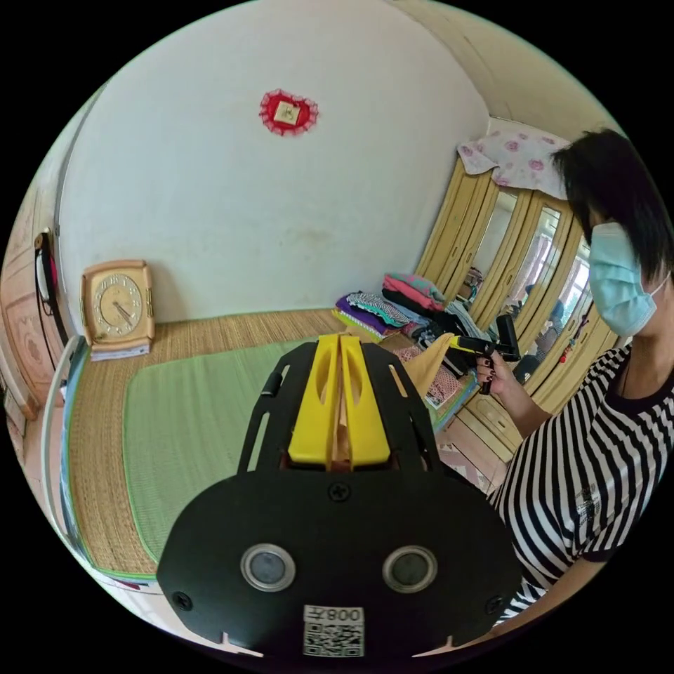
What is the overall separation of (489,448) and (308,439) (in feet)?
5.878

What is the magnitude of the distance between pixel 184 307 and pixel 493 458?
212.8cm

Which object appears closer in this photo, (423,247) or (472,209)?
(472,209)

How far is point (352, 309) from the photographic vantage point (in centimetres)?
102.4

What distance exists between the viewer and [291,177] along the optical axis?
0.565 metres

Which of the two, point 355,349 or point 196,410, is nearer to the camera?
point 355,349

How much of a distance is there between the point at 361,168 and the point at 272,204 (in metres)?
0.446

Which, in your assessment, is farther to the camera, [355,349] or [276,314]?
[276,314]

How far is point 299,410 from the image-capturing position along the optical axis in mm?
76

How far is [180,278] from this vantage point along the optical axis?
564 mm

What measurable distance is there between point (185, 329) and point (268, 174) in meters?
0.656

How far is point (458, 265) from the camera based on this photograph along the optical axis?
1.123m

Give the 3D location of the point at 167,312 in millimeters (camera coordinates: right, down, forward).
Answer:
(-680, -119, 599)

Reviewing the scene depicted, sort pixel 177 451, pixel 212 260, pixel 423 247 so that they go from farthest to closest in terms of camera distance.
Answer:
pixel 423 247
pixel 212 260
pixel 177 451

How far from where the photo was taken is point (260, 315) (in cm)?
85.8

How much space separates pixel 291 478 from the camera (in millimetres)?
50

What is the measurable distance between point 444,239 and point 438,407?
3.657 ft

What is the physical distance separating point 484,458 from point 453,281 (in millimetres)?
1304

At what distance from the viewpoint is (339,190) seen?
703 millimetres

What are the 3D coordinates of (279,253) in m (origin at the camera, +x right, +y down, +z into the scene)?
(-0.248, -0.374, 0.754)

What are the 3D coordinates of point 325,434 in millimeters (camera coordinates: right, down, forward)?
(-5, 34, 68)

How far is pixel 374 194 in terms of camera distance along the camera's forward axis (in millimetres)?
800

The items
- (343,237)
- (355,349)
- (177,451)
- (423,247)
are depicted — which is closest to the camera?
(355,349)
